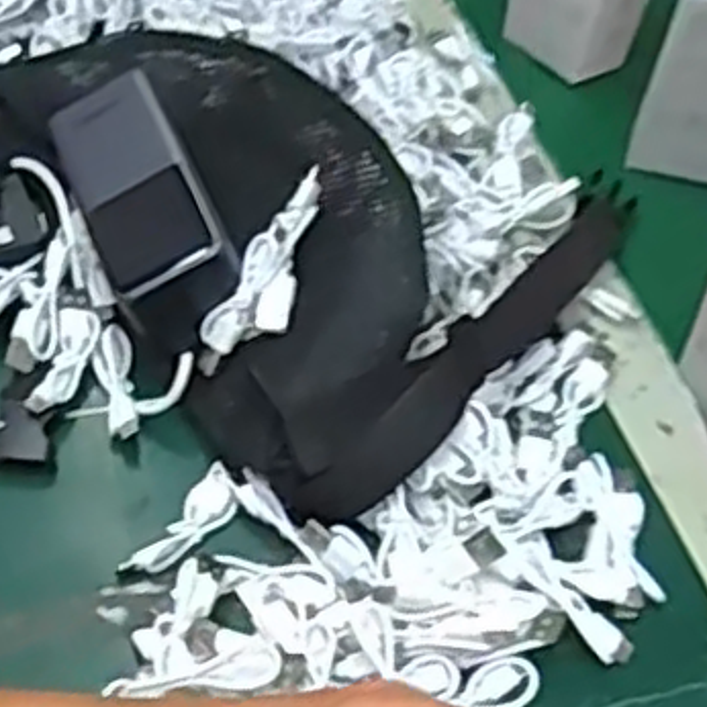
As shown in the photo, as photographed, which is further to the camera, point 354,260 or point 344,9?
point 344,9

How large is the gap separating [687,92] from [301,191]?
9.01 inches

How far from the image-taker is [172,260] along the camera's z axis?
490 mm

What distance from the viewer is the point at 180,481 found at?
0.488 metres

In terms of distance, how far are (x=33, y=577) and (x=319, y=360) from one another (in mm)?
140

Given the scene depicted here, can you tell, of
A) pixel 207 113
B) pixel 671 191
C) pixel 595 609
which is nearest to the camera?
pixel 595 609

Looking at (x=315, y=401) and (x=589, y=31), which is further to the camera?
(x=589, y=31)

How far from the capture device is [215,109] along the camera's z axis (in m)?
0.596

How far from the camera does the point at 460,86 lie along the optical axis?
673mm

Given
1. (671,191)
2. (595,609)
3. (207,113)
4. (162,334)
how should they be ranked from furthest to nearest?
(671,191) → (207,113) → (162,334) → (595,609)

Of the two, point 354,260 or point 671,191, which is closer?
point 354,260

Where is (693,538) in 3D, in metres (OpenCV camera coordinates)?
(0.135, 0.074, 0.492)

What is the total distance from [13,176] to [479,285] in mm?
224

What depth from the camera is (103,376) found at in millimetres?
510

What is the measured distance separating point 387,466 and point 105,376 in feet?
0.445

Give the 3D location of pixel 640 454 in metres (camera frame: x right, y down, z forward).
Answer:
(0.120, 0.043, 0.520)

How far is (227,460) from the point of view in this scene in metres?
0.479

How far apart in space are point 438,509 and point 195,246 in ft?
0.481

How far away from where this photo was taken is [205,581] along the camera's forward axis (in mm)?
430

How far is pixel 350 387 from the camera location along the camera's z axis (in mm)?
463

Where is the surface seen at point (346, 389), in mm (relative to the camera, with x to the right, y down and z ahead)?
(-3, 14, 463)

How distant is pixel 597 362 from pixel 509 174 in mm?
129

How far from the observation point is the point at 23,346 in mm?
498
